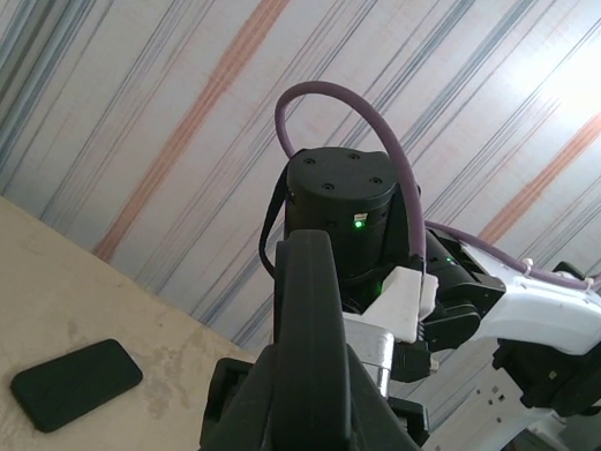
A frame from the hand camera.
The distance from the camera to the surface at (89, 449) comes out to 48.3cm.
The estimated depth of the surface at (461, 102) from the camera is 71.4cm.
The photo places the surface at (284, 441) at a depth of 6.7cm.
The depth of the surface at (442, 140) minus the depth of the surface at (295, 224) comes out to 49.4cm.
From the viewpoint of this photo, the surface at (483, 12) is 66.5cm away.
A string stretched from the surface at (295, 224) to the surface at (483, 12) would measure 60.2cm.
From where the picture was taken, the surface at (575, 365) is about 41.6cm away.
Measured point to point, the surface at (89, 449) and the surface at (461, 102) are 69.2cm apart.
